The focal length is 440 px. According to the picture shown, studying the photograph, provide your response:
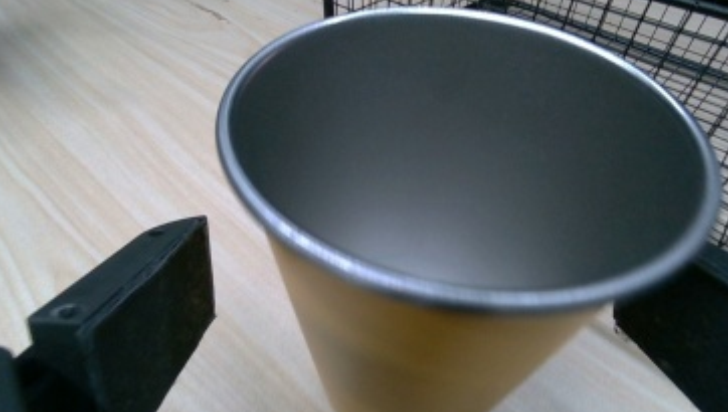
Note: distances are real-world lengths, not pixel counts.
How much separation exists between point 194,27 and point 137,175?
0.177 m

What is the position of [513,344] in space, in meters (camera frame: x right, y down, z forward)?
(0.021, 0.019, 0.060)

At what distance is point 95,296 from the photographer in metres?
0.062

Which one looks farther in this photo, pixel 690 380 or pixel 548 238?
pixel 548 238

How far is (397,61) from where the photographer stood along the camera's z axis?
11.2 centimetres

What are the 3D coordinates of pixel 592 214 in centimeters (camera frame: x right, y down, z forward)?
(5.1, 0.2, 9.8)

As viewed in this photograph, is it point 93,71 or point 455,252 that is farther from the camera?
point 93,71

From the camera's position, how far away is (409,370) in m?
0.072

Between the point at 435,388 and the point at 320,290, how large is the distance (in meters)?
0.032

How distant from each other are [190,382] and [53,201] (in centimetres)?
12.5

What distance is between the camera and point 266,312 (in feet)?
0.576

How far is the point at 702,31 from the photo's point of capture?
36.5 cm

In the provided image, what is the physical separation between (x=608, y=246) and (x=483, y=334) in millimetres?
48

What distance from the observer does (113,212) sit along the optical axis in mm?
210

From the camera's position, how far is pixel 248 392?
0.154 meters

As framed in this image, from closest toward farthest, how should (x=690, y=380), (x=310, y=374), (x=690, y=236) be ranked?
(x=690, y=236) → (x=690, y=380) → (x=310, y=374)

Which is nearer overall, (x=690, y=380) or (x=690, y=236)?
(x=690, y=236)

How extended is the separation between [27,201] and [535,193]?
232mm

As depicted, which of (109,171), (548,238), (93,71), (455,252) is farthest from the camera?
(93,71)

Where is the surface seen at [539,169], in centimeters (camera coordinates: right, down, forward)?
(4.5, -0.9, 11.2)

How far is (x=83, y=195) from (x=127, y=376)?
0.187m

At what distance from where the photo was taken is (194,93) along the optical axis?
283 millimetres

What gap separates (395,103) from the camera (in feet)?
0.387
